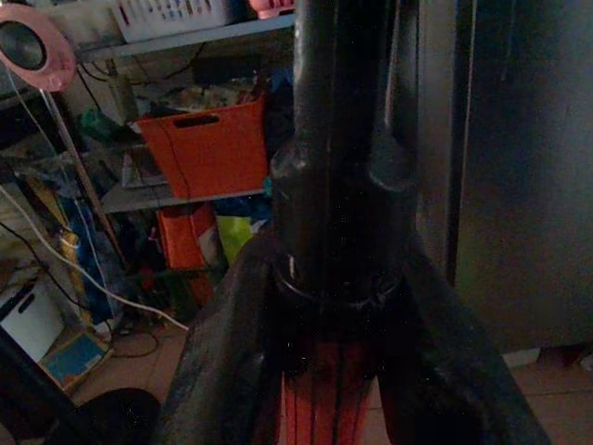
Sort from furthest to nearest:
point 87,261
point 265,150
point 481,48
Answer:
point 87,261
point 265,150
point 481,48

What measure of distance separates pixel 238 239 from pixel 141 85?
0.555 meters

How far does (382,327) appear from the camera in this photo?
0.224 ft

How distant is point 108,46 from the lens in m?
0.747

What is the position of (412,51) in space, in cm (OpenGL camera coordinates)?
(23.7, 35.7, -77.8)

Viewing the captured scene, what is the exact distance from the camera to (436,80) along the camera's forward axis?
0.666m

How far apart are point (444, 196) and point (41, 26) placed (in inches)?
32.12

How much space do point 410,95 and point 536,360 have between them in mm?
706

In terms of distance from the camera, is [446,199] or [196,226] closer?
[446,199]

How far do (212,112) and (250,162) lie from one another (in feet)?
0.451

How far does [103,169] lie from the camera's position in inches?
40.28

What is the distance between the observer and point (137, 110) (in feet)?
3.433

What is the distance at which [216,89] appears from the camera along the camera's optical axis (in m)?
0.922

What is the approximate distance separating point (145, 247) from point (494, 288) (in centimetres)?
90.8

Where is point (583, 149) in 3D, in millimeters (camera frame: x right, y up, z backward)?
(464, 116, -601)

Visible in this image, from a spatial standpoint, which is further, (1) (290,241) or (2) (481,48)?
(2) (481,48)

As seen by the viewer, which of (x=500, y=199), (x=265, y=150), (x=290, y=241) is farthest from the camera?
(x=265, y=150)

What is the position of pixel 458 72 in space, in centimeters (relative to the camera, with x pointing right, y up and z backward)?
(24.7, 23.1, -57.6)

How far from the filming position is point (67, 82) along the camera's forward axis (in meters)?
0.743

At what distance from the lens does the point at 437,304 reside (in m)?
0.061

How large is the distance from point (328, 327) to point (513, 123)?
63.6 cm

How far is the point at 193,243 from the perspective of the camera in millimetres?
959
